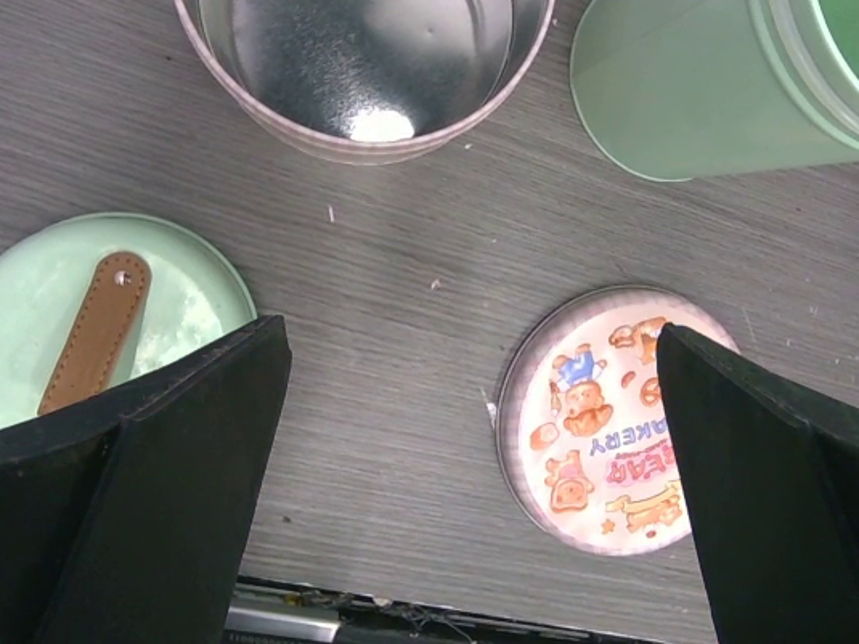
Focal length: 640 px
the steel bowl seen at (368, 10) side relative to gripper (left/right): left
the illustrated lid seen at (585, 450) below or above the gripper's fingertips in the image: below
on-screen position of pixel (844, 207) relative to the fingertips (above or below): above
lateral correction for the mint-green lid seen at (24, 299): left
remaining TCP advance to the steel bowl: 181 mm
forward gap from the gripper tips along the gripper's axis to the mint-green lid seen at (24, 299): 56 mm
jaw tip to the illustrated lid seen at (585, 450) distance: 179 mm
